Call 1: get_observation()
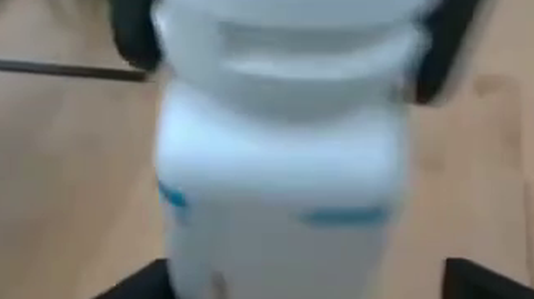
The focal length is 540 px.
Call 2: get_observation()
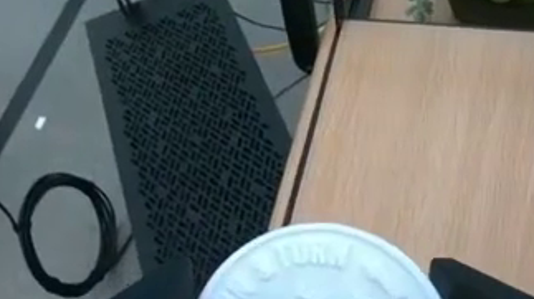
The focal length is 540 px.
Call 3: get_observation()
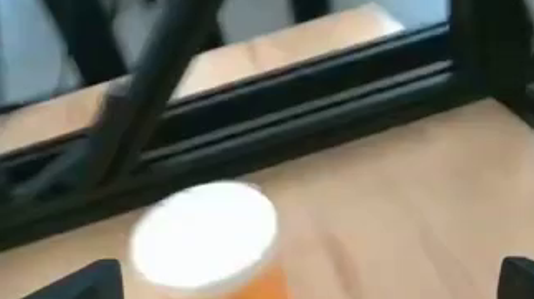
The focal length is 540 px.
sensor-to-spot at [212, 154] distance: 28.6 cm.
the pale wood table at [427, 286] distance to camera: 20.3 cm.
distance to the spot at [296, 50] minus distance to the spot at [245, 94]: 8.8 cm.
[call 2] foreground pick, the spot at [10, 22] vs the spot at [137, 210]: The spot at [137, 210].
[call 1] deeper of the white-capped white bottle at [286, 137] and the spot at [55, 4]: The spot at [55, 4].
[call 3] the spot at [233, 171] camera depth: 28.9 cm.
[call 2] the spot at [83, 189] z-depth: 122.7 cm.
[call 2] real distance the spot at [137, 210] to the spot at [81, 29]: 122.8 cm.
